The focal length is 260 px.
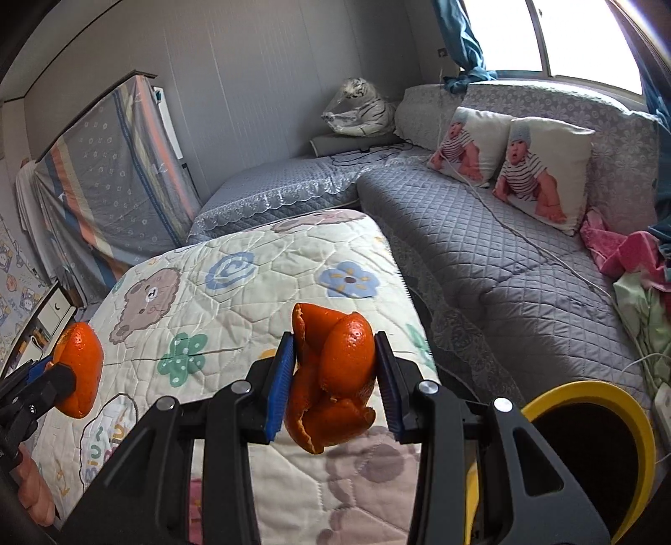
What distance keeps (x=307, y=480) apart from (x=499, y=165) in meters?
1.163

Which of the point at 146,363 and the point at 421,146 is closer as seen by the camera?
the point at 146,363

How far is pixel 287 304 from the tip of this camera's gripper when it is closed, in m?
0.213

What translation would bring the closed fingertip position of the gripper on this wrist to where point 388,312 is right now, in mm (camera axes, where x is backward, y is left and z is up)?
(-181, -64, -12)

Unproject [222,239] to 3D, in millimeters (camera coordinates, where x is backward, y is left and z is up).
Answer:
(-578, 273, 80)

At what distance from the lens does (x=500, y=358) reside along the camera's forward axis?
0.430 meters

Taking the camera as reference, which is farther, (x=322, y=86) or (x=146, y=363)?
(x=322, y=86)

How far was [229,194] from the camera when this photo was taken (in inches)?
56.70

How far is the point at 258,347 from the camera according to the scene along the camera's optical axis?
28.4 cm

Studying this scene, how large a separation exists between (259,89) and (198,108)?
0.558m

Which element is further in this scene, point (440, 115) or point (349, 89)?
point (349, 89)

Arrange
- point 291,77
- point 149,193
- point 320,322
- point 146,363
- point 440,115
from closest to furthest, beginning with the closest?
point 320,322
point 146,363
point 440,115
point 149,193
point 291,77

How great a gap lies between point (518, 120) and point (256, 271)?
3.518 ft

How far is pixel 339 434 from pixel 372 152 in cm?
176.5

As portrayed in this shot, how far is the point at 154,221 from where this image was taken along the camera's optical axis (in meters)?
1.601

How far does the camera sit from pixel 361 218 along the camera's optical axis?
1.772ft

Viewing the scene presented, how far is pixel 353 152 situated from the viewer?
1.756 m

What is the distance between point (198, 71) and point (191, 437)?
8.256ft

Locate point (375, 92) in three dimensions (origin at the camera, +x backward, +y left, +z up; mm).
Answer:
(-1693, -321, 1453)

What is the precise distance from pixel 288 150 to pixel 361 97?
2.581ft

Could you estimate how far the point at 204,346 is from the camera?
1.015ft

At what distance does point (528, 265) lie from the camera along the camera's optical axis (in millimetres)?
478

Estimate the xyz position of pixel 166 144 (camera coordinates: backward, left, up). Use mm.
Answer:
(-1437, 1258, 950)

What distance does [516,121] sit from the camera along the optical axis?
0.698m

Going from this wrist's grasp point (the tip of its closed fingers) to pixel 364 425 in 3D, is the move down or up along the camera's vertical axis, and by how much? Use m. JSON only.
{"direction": "down", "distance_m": 0.029}

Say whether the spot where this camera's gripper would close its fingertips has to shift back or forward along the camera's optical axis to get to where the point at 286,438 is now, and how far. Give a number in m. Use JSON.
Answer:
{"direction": "forward", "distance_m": 0.059}

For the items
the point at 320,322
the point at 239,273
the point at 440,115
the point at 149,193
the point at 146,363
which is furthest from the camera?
the point at 149,193
